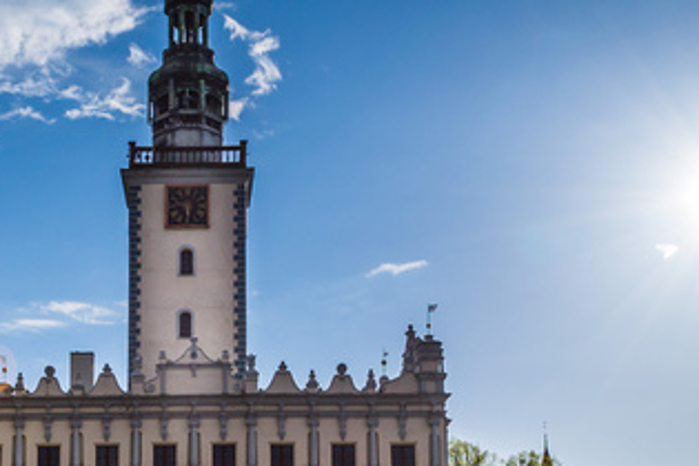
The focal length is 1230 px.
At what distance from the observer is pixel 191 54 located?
2544 inches

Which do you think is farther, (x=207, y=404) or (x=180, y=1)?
(x=180, y=1)

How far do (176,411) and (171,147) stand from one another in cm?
1484

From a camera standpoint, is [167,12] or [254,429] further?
[167,12]

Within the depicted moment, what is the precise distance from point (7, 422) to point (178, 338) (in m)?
9.57

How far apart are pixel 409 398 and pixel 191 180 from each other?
52.4 feet

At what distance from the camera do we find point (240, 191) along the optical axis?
61167 mm

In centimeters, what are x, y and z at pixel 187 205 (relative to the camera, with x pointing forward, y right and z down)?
(6089, -802, -139)

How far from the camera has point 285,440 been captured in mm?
53557

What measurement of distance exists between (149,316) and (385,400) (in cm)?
1270

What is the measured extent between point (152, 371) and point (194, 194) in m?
9.29

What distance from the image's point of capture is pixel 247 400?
53.7m

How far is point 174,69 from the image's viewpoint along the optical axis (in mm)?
63534

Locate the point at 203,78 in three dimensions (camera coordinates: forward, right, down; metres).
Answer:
(63.63, -7.54, -7.92)

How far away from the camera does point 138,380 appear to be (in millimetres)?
54190

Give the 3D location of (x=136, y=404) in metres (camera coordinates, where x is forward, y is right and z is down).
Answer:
(53.31, -9.33, 7.54)

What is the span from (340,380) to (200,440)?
6732 mm

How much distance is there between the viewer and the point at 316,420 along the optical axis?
53.7 metres

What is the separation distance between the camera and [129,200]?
61.0m

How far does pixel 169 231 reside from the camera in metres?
60.5

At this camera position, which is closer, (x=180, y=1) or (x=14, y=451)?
(x=14, y=451)
